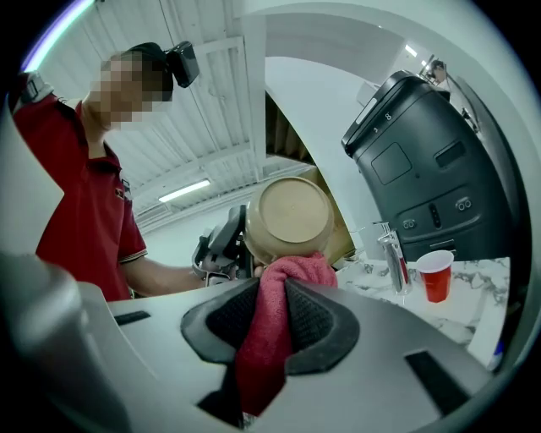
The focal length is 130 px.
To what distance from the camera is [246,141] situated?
2238mm

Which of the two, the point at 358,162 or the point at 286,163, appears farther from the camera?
the point at 286,163

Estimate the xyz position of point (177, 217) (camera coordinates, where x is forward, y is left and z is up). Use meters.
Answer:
(3.322, 2.832, -0.064)

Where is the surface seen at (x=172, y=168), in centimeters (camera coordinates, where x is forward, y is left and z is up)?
(209.3, 199.4, 94.3)

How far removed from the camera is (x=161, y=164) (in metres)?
1.847

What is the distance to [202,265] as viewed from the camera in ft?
0.604

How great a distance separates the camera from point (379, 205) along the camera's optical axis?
50.9 cm

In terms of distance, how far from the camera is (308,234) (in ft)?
0.356

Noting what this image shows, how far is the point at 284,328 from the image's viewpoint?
84mm

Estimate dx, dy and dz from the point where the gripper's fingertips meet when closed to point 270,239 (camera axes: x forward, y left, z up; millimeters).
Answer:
(3, -5, 32)

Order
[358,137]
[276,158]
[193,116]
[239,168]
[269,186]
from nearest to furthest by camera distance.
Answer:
[269,186] → [358,137] → [193,116] → [276,158] → [239,168]

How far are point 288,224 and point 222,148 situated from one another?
8.619ft

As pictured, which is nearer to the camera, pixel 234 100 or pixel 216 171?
pixel 234 100

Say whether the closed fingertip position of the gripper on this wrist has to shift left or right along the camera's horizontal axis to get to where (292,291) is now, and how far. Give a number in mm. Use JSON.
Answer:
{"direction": "right", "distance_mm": 23}

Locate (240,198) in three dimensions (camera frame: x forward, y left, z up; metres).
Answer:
(3.774, 0.960, 0.526)

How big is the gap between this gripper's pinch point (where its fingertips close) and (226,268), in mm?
116

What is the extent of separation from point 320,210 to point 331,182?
801 mm

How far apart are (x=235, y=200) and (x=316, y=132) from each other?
326.6 centimetres

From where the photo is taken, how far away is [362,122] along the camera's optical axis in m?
0.381

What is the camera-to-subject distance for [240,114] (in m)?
1.648

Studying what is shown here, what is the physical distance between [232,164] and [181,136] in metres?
1.286

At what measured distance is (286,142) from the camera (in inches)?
88.56

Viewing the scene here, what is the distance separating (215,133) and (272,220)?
93.82 inches

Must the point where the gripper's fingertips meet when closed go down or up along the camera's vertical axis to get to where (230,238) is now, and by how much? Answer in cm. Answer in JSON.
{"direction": "up", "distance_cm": 2.4}

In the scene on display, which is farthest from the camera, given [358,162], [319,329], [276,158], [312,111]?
[276,158]

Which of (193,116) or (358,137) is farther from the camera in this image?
(193,116)

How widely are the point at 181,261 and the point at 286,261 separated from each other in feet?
14.567
